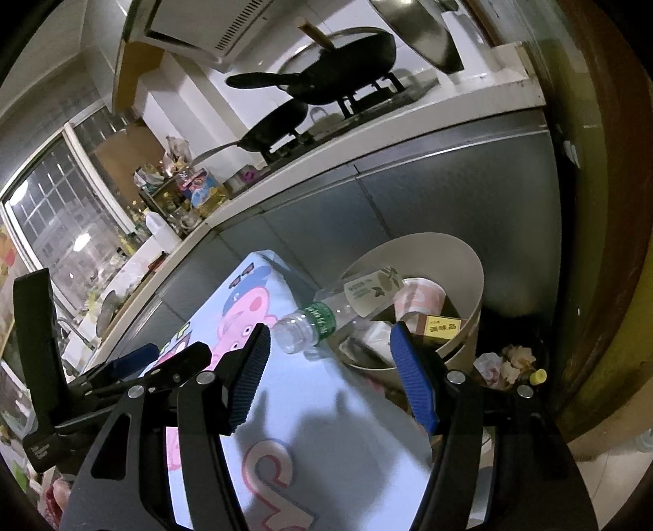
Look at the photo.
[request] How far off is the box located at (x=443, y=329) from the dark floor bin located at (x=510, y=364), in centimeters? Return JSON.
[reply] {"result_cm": 45.6}
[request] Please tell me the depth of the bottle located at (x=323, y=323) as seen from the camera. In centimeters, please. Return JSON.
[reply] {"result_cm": 24.9}
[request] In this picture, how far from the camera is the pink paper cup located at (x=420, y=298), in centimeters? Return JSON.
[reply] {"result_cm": 34.5}
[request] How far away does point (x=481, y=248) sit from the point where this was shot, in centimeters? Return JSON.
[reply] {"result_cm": 41.9}
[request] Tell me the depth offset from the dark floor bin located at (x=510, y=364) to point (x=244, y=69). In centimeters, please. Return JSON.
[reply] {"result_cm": 40.3}
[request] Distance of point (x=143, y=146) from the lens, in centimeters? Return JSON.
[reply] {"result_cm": 120.5}
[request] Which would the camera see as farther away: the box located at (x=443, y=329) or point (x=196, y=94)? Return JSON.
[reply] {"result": "point (x=196, y=94)"}
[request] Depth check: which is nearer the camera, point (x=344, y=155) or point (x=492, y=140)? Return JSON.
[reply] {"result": "point (x=492, y=140)"}
